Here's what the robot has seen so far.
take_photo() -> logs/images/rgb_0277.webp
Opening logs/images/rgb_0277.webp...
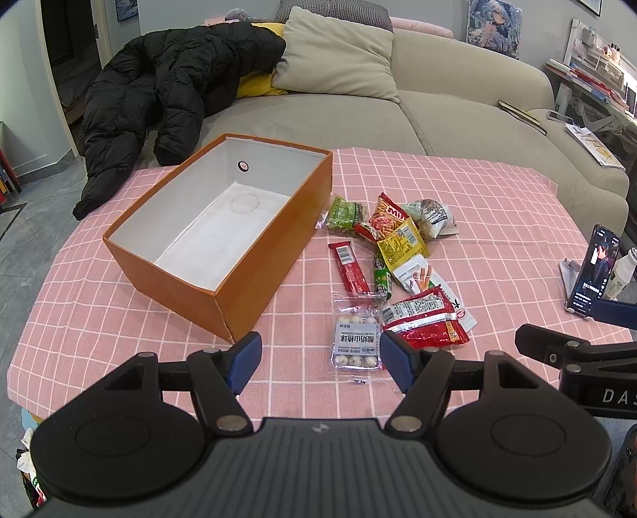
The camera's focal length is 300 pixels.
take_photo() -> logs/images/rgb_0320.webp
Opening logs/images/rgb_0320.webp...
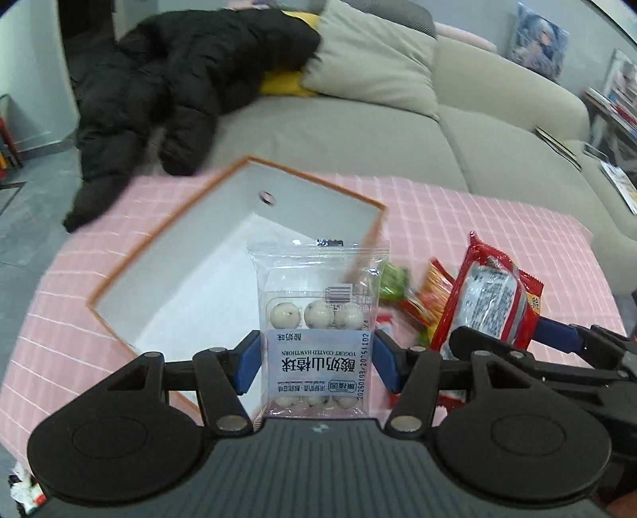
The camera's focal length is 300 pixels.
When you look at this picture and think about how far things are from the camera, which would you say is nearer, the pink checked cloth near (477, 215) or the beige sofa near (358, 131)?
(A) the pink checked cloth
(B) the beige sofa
(A)
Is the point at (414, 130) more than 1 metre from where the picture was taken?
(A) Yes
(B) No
(B)
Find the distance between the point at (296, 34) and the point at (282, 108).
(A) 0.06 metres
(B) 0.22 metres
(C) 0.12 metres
(B)
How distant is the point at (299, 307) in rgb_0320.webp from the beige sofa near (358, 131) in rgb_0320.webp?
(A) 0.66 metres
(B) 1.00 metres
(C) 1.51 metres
(A)
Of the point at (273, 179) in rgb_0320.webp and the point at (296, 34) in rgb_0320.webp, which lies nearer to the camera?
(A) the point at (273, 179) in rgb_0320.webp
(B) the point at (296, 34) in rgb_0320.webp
(A)
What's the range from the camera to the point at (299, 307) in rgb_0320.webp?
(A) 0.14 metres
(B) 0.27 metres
(A)
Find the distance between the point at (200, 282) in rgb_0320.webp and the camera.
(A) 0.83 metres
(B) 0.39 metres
(B)
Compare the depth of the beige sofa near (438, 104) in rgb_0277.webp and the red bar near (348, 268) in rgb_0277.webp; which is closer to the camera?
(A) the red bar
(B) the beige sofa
(A)
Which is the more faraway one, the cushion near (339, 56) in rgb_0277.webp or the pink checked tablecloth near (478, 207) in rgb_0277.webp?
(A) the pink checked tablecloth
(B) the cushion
(B)
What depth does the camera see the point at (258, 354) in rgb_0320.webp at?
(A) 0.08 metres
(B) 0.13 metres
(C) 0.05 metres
(B)
